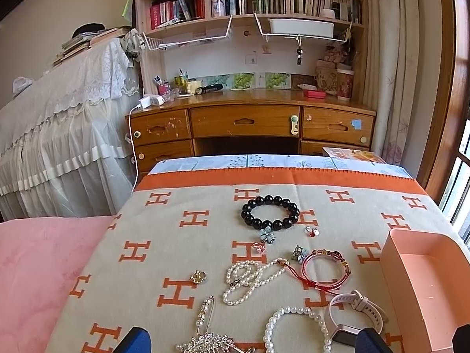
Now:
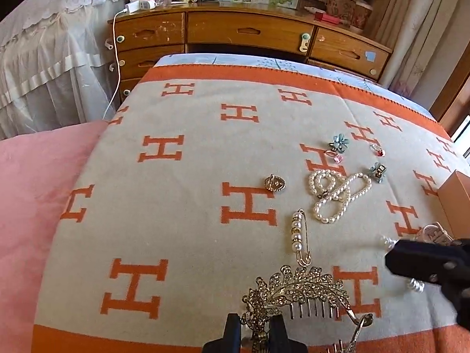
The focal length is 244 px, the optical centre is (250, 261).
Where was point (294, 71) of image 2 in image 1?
[258, 166]
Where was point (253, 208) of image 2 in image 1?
[179, 296]
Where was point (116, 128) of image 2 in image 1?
[110, 233]
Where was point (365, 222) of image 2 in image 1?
[270, 301]
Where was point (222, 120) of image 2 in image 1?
[179, 227]
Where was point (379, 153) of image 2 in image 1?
[311, 234]
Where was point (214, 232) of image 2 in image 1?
[150, 314]
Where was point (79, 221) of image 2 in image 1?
[79, 298]
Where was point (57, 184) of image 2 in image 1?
[79, 266]
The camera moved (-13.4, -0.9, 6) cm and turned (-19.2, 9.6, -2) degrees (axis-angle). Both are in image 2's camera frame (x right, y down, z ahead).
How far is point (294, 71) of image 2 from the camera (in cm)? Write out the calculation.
Match in image 1: (258, 166)
Lens distortion: too large to triangulate
Estimated depth ≈ 35.9 cm
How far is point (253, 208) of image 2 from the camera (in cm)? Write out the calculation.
Match in image 1: (179, 296)
Lens distortion: small
Without the rotation = (179, 296) rotated by (19.2, -9.6, 2) degrees = (131, 209)
Shift in x = 131 − 253 = -122 px
Pixels from centre = 131 − 250 = -119 px
Depth = (focal length × move right − pixels from centre × move ahead) ÷ shift = (244 × (-13.4) − (-119) × 6) ÷ (-122) = (-3269.6 − (-714)) ÷ (-122) = -2555.6 ÷ (-122) = 20.9 cm
